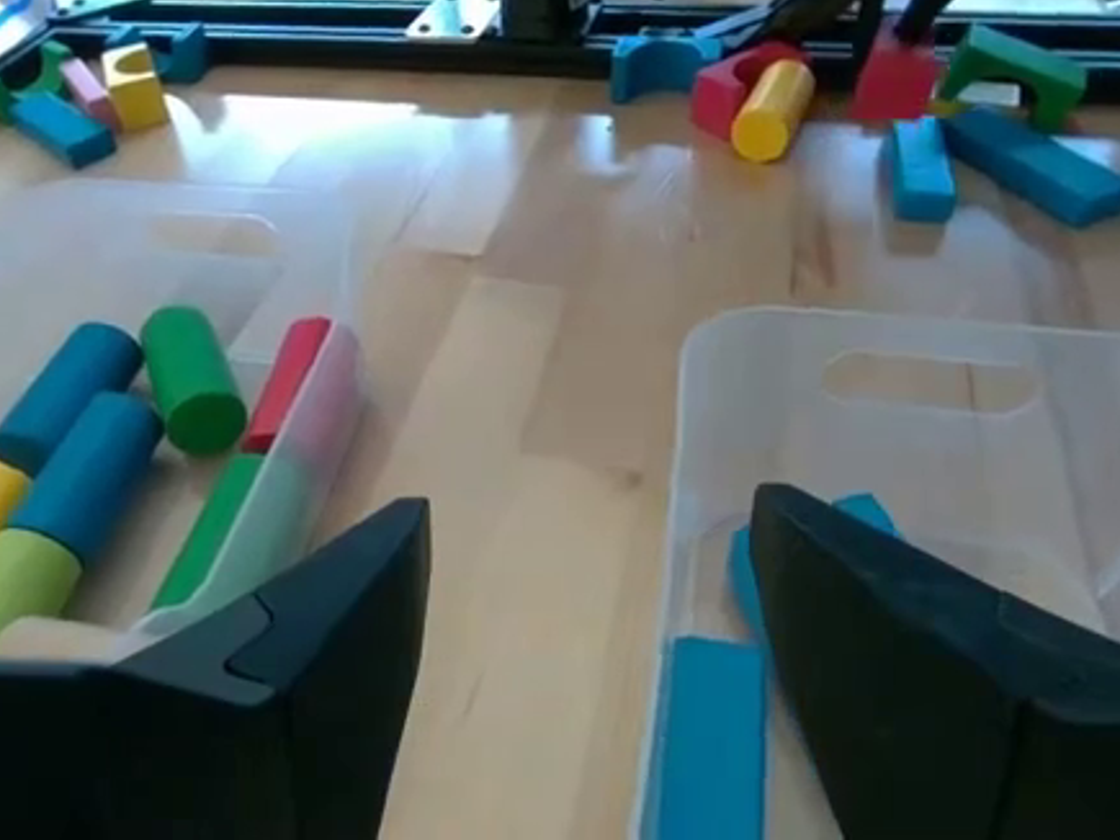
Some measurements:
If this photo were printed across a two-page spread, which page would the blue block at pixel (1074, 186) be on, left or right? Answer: right
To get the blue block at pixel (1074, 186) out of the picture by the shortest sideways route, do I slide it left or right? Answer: right
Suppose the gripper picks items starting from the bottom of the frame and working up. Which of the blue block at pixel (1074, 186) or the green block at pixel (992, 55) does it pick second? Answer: the green block
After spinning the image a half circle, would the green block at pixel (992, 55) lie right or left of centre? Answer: left
